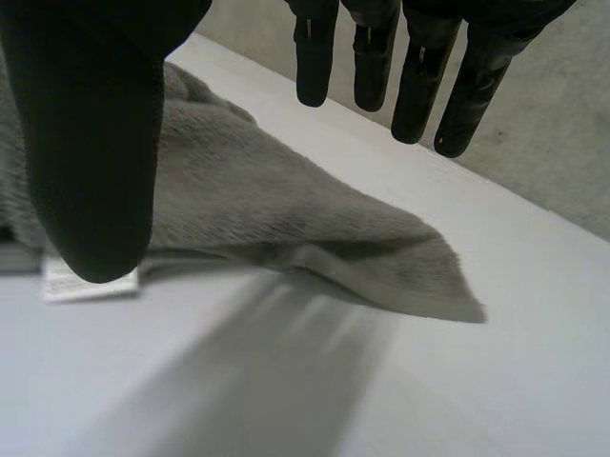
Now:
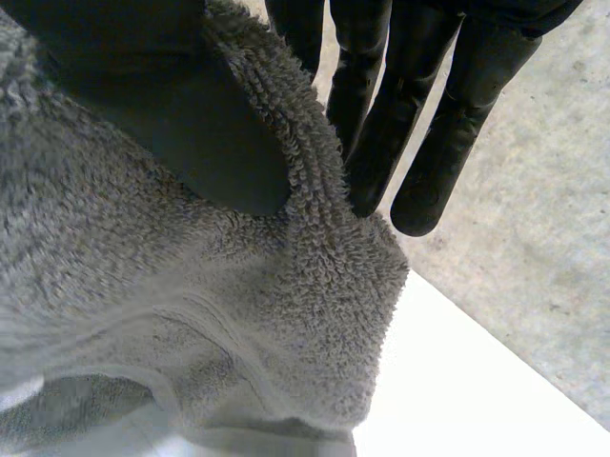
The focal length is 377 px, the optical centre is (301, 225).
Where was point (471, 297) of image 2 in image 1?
[540, 185]
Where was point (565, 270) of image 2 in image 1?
out of view
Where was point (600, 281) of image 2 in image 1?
out of view
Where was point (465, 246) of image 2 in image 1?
[528, 131]
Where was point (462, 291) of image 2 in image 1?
[529, 181]
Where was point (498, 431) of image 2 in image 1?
[604, 298]
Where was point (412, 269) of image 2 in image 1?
[470, 171]
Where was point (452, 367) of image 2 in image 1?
[539, 248]
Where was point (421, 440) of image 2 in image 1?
[533, 310]
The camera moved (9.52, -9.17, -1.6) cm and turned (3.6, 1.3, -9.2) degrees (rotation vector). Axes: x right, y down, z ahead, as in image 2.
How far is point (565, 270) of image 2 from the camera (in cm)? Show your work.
Same point in image 1: out of view, so can't triangulate
Depth by eye ≈ 57.9 cm
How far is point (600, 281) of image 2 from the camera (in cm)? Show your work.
Same point in image 1: out of view, so can't triangulate
Depth by eye ≈ 55.7 cm
